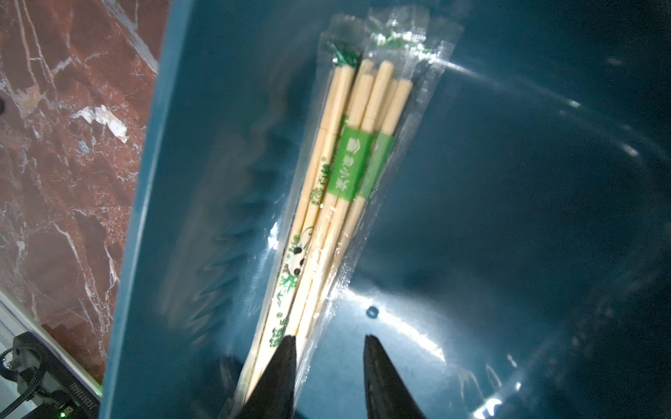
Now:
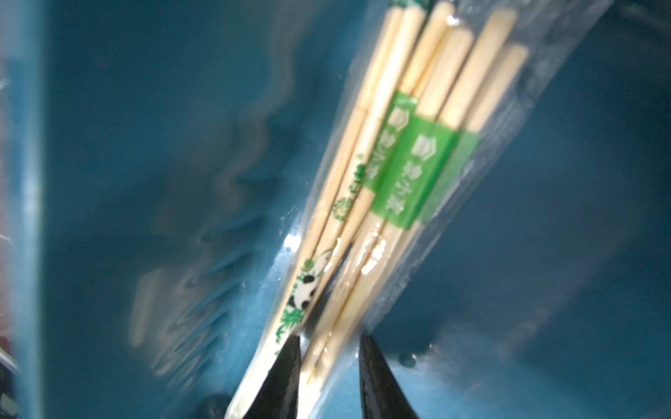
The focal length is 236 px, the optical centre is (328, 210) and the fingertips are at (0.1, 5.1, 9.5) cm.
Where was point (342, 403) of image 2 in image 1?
[326, 351]
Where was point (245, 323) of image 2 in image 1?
[250, 290]
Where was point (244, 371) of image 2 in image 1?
[251, 337]
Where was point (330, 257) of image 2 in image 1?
[312, 233]
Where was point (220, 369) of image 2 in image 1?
[229, 332]
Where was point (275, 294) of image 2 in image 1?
[273, 264]
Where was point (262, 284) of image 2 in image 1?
[263, 256]
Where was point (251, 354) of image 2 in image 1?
[255, 319]
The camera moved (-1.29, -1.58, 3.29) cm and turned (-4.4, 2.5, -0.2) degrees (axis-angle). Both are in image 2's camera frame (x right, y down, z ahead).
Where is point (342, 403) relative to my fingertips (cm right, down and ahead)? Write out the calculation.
In image 1: (326, 351)
Lens distortion: small
Corrected for the turn = (326, 351) rotated by (4.4, -2.5, 0.2) degrees = (316, 328)
Parallax in y = 328 − 403 = -75 px
Pixels from centre = 328 − 210 = 118 px
Depth = (focal length × move down − pixels from centre × move ahead) / parallax = (236 × (-1.58) − 118 × 3.29) / (-75) = (-372.88 − 388.22) / (-75) = -761.1 / (-75) = 10.1 cm
Right of the camera ≈ 0.6 cm
Down from the camera ≈ 7.7 cm
From the fingertips = (right, down, depth) − fingertips = (0.6, 7.7, 10.1) − (0.1, 5.1, 9.5) = (0.5, 2.6, 0.6) cm
Would the fingertips close on that exact spot? no
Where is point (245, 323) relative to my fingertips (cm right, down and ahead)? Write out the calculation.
In image 1: (250, 290)
Lens distortion: small
Corrected for the turn = (250, 290) rotated by (4.4, -2.5, 0.2) degrees = (240, 271)
Parallax in y = 271 − 323 = -52 px
Pixels from centre = 271 − 210 = 61 px
Depth = (focal length × move down − pixels from centre × move ahead) / parallax = (236 × (-1.58) − 61 × 3.29) / (-52) = (-372.88 − 200.69) / (-52) = -573.57 / (-52) = 11.0 cm
Right of the camera ≈ -3.9 cm
Down from the camera ≈ 4.9 cm
From the fingertips = (right, down, depth) − fingertips = (-3.9, 4.9, 11.0) − (0.1, 5.1, 9.5) = (-4.0, -0.2, 1.5) cm
Would the fingertips close on that exact spot? maybe
